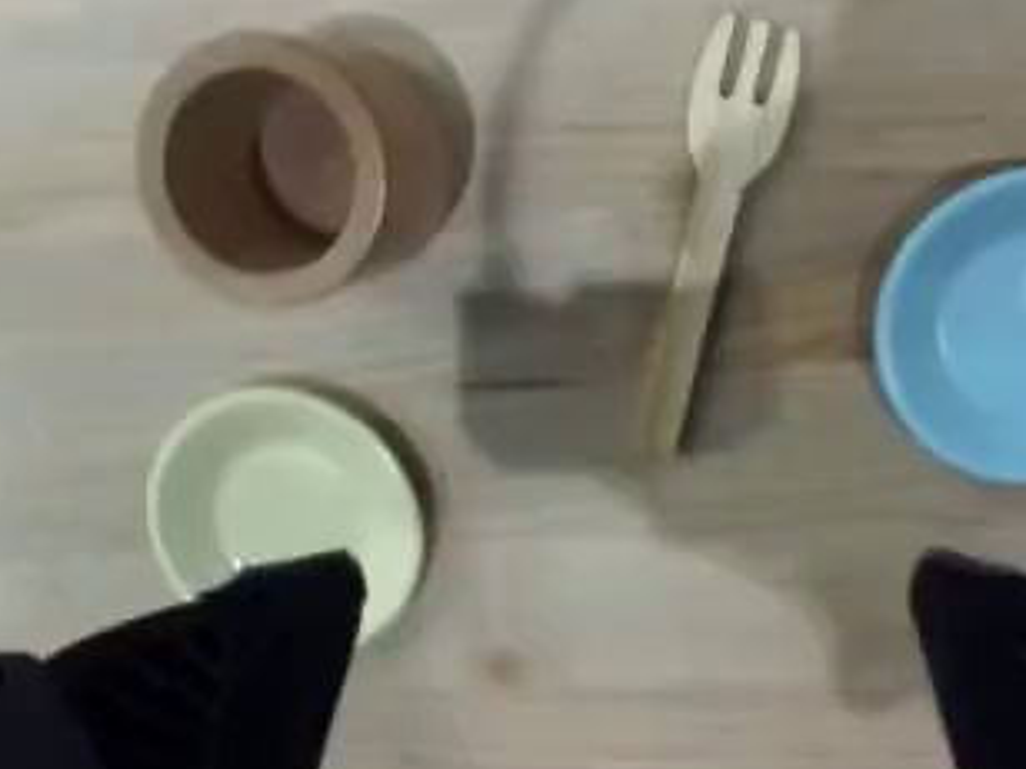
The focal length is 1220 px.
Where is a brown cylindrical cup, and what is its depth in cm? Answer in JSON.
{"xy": [298, 158], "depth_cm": 30.4}
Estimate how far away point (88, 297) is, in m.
0.34
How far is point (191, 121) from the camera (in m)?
0.27
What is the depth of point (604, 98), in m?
0.31
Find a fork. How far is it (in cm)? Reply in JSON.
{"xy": [741, 98], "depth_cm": 29.8}
